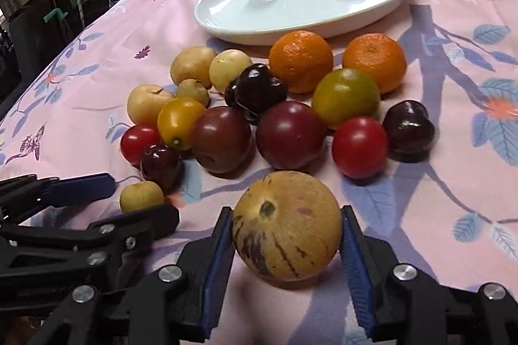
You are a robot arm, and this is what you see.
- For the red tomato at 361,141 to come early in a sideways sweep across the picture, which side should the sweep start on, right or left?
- right
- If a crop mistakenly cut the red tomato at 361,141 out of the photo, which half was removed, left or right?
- right
